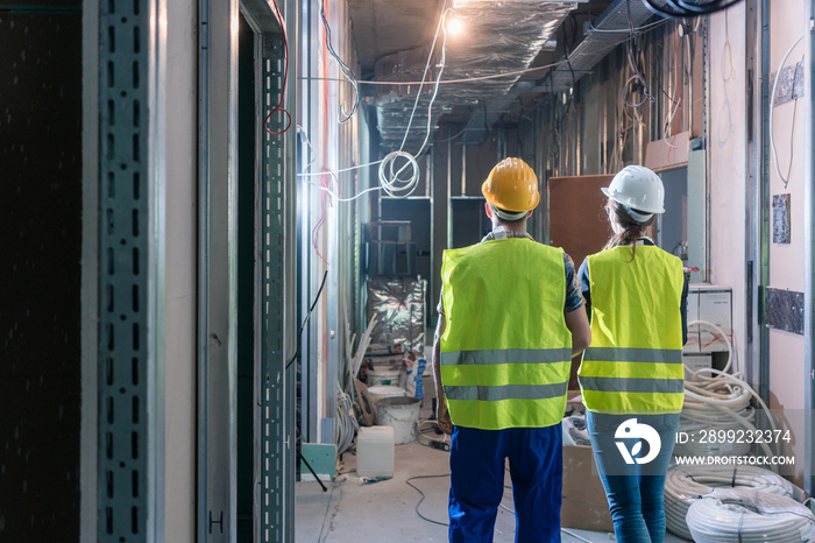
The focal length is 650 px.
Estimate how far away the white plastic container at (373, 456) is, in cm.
371.1
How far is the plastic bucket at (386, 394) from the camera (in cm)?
483.6
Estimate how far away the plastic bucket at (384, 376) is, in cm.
568.4
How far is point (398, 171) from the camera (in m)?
4.37
